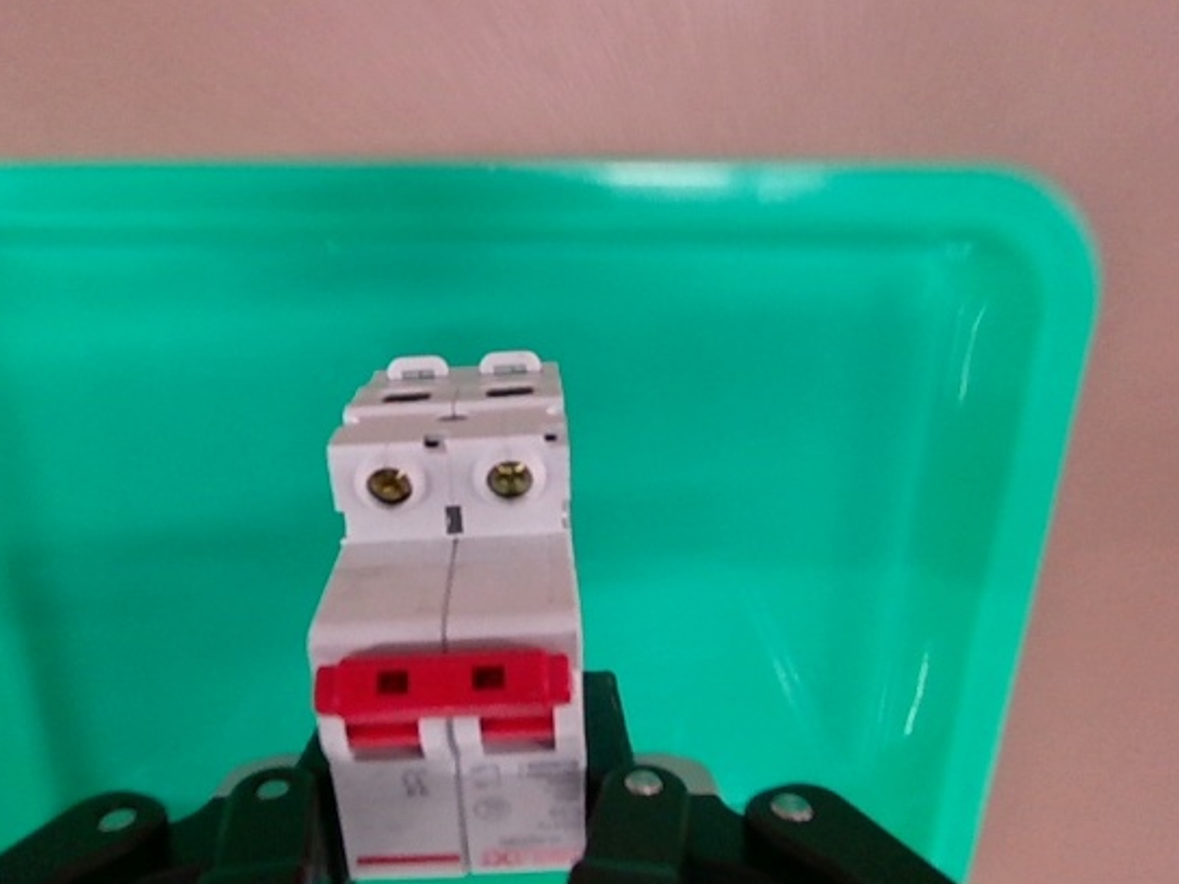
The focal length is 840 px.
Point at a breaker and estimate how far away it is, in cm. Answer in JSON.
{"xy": [454, 601], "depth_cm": 11.5}
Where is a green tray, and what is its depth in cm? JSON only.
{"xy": [854, 449], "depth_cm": 24.8}
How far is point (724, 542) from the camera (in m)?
0.257
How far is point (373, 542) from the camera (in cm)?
12.9
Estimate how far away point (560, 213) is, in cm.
20.2
